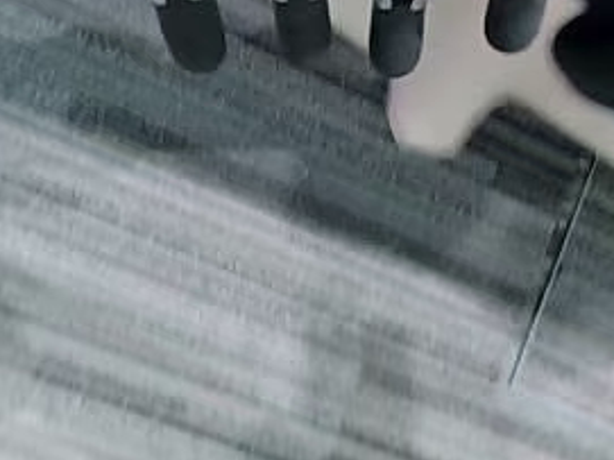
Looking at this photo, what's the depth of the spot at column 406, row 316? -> 0.659 m
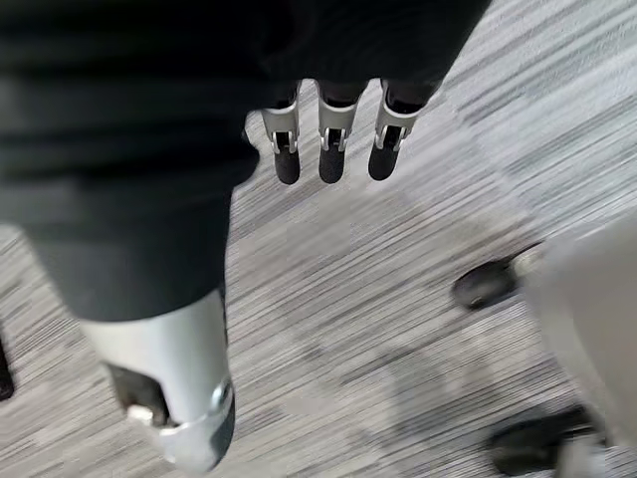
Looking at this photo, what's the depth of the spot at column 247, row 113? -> 0.061 m
